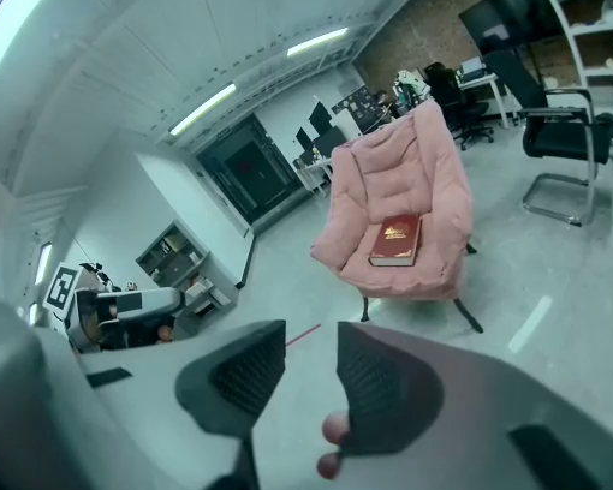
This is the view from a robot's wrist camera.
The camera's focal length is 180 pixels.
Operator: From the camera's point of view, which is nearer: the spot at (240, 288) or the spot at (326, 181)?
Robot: the spot at (240, 288)
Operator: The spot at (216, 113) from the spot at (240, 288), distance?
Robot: 3.34 m
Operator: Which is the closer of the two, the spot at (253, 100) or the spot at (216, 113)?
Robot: the spot at (216, 113)
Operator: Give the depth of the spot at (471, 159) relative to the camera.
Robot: 1.54 m
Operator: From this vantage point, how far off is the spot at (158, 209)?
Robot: 1.92 m
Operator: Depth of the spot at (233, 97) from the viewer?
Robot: 2.73 m
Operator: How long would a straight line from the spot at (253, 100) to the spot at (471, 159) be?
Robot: 4.30 m
